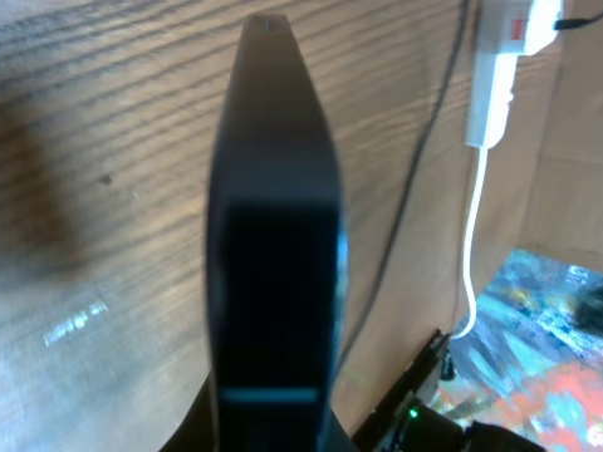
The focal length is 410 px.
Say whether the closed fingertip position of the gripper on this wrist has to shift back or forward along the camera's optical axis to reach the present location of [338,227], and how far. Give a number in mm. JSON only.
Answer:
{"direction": "back", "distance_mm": 52}

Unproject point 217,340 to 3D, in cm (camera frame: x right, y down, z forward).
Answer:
(-1.0, 1.3, 4.6)

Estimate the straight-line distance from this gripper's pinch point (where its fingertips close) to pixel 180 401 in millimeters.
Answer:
171

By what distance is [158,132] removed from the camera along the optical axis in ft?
0.58

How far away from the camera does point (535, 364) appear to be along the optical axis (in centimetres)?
106.3

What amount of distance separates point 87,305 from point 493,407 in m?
1.30

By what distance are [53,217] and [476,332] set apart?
3.824ft

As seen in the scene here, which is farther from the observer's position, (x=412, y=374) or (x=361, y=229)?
(x=412, y=374)

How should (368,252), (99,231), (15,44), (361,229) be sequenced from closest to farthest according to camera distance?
1. (15,44)
2. (99,231)
3. (361,229)
4. (368,252)

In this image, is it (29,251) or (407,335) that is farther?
(407,335)

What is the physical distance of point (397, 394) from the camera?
52.3cm

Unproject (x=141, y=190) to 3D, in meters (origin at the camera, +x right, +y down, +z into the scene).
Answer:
(-0.072, -0.016, 0.179)

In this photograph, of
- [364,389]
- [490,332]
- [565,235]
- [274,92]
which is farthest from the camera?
[490,332]

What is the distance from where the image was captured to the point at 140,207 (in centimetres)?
18.1

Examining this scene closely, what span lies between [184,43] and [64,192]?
82mm

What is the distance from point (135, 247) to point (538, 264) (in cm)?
98.4

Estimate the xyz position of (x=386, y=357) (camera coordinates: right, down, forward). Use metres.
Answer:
(0.098, 0.152, 0.481)

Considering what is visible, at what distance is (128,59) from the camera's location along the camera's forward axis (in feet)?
0.52

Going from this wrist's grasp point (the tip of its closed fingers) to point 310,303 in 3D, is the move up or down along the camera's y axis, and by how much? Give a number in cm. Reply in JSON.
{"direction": "up", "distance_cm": 2.5}

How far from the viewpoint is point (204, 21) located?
0.18 meters

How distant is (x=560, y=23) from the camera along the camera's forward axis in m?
0.40

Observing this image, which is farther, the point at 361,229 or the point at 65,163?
the point at 361,229

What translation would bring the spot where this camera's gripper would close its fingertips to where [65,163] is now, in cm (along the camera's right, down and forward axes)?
(-8.3, -5.8, 5.6)

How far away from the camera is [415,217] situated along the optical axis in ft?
1.40

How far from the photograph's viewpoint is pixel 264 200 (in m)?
0.04

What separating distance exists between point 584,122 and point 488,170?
0.32 m

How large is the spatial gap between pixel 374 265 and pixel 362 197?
0.08m
